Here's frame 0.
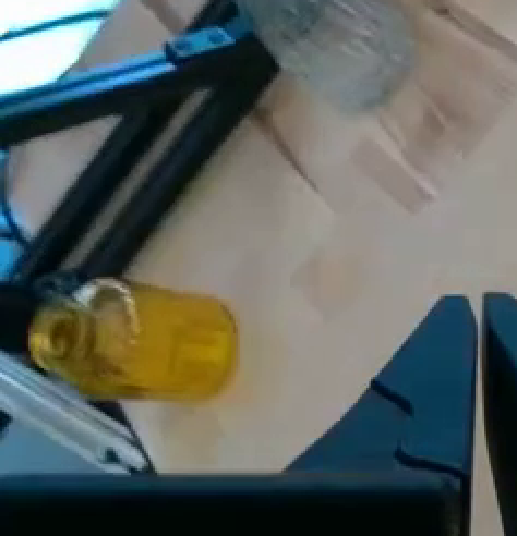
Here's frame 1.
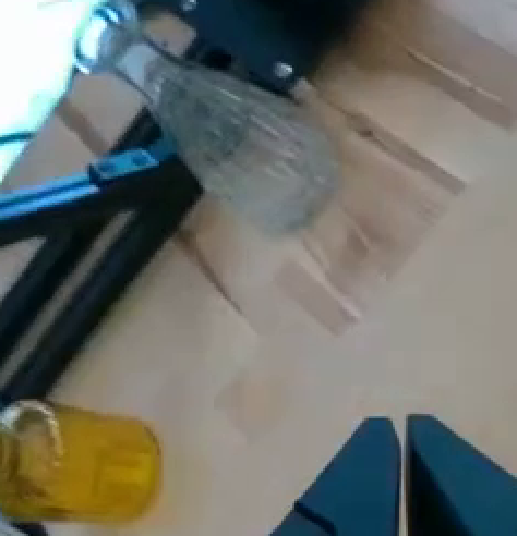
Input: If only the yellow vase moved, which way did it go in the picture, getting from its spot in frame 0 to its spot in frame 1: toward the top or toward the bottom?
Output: toward the bottom
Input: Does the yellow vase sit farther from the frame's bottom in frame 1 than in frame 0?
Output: no
